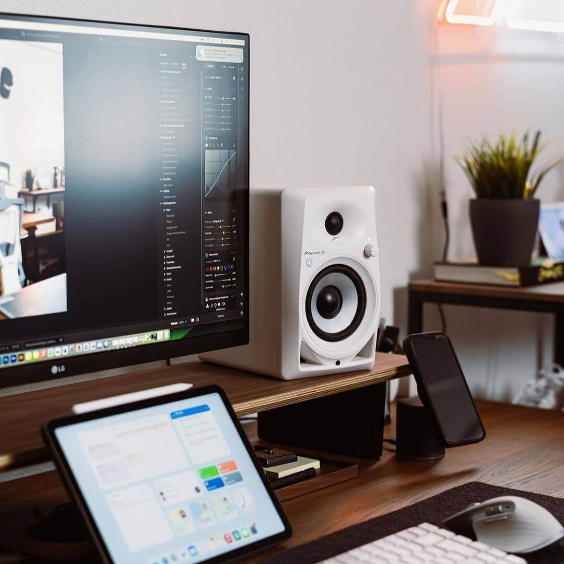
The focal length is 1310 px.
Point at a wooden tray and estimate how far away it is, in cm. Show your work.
Location: (320, 478)
Edge pixels: (276, 495), (357, 464)
Span in pixels = sqrt((357 - 276)^2 + (495 - 464)^2) = 87 px
Real span ≈ 10.2 cm
Distance = focal length * real span / span in pixels = 1310 * 10.2 / 87 = 153.6 cm
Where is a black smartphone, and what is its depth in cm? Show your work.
Location: (444, 388)
Edge pixels: (419, 333), (469, 444)
Span in pixels = sqrt((469 - 419)^2 + (444 - 333)^2) = 122 px
Real span ≈ 15.1 cm
Distance = focal length * real span / span in pixels = 1310 * 15.1 / 122 = 162.1 cm
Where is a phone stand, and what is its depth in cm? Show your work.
Location: (416, 431)
Edge pixels: (404, 397), (425, 459)
Span in pixels = sqrt((425 - 404)^2 + (459 - 397)^2) = 65 px
Real span ≈ 8.2 cm
Distance = focal length * real span / span in pixels = 1310 * 8.2 / 65 = 165.3 cm
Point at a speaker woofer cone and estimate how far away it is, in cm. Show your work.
Location: (345, 305)
Edge pixels: (329, 342), (342, 265)
Span in pixels = sqrt((342 - 329)^2 + (342 - 265)^2) = 78 px
Real span ≈ 9.4 cm
Distance = focal length * real span / span in pixels = 1310 * 9.4 / 78 = 157.9 cm
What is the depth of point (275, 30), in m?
1.840
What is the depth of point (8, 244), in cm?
134.7
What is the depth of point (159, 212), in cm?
145.7
